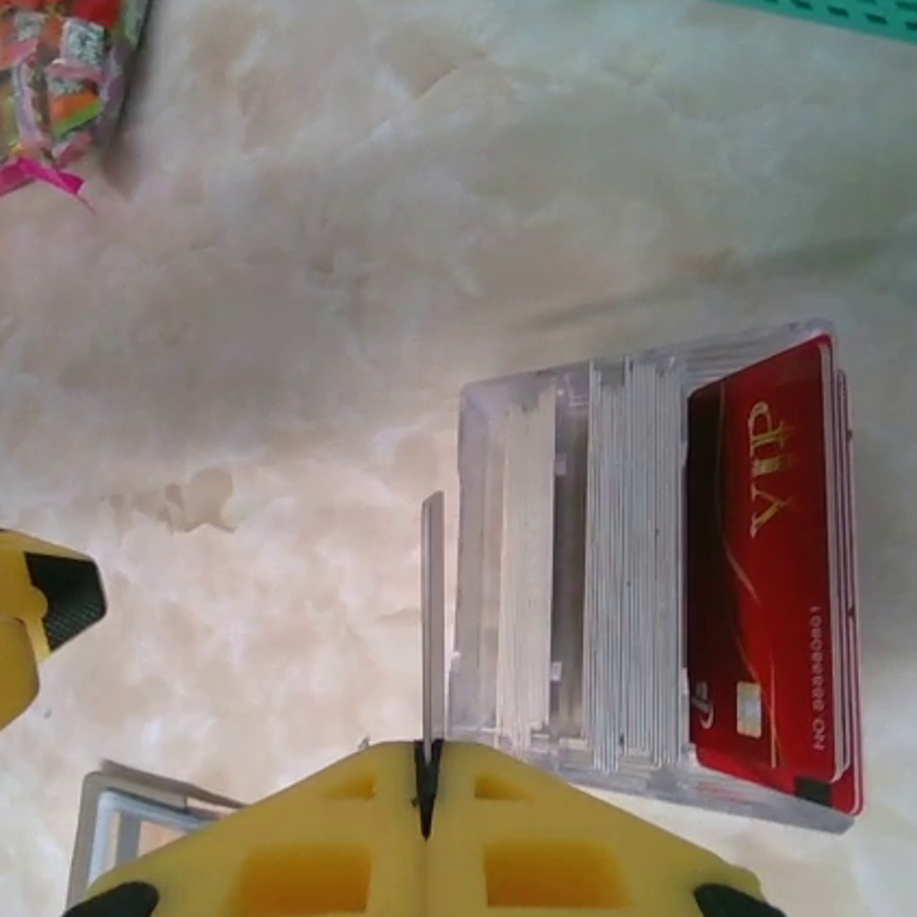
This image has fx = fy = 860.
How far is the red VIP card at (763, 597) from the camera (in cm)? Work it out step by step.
True size ≈ 8.6 cm
Edges: (753, 368), (772, 786)
Size in the image = √((772 - 753)² + (786 - 368)²) = 418 px
Distance from the camera = focal length · true size / size in the image = 860 · 8.6 / 418 = 17.7 cm
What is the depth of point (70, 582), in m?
0.20
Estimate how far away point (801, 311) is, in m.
0.24
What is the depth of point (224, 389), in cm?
35.9
